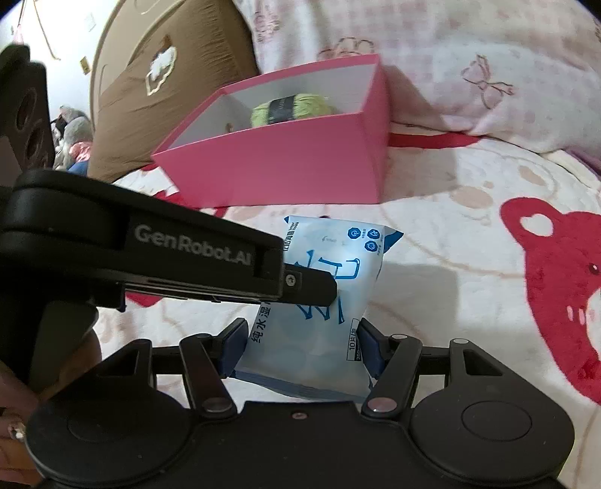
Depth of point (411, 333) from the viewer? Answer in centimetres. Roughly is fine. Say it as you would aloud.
Nineteen centimetres.

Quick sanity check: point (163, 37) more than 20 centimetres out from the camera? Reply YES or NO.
YES.

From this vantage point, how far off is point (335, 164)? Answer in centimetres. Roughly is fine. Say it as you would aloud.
Twenty-six centimetres.

